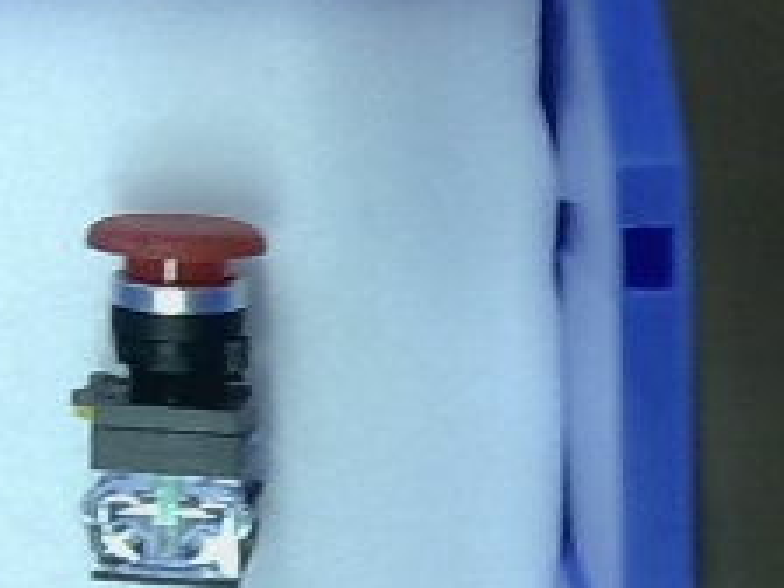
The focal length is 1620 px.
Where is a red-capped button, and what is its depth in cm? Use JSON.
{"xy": [173, 250], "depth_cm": 33.3}
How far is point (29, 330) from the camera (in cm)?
36.8
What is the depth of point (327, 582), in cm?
37.6
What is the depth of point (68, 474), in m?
0.374
